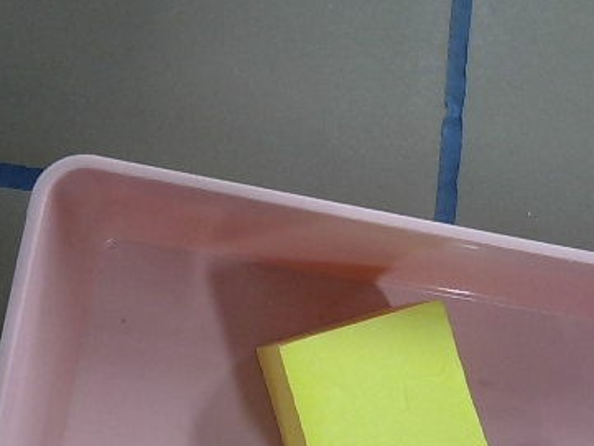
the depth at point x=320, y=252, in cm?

The camera is 29.3 cm from point x=320, y=252.

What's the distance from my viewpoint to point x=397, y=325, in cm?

Maybe 27.2 cm.

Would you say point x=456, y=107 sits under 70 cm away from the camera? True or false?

true

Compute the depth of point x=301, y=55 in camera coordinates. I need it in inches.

13.5 in from the camera.

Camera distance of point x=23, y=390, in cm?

22.4 cm or so.

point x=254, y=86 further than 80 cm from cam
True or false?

false

